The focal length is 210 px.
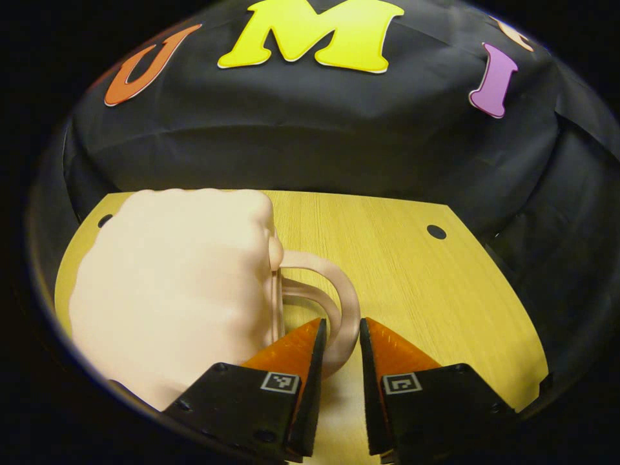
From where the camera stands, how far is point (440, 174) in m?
0.417

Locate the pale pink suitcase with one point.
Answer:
(176, 291)

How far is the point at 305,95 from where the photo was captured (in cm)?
29.5

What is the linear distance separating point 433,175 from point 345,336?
0.476 meters

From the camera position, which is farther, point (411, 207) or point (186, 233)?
point (411, 207)

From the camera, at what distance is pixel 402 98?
287mm

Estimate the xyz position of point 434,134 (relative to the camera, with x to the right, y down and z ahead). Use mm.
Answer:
(263, -253, 342)

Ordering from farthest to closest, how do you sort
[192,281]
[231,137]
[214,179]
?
[214,179]
[231,137]
[192,281]

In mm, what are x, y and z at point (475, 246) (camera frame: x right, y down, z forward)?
(409, 40, 390)

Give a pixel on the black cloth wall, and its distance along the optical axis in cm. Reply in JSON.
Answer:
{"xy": [337, 141], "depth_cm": 36.9}

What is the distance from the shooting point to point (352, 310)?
0.145m

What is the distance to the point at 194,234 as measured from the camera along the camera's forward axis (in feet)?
0.438

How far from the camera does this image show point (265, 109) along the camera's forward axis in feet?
1.027

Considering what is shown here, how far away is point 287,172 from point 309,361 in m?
0.404

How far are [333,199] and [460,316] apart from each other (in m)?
0.390

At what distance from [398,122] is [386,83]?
0.100 m

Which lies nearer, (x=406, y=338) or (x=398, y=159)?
(x=406, y=338)

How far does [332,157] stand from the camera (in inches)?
15.70

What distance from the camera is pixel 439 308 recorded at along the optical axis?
0.267m
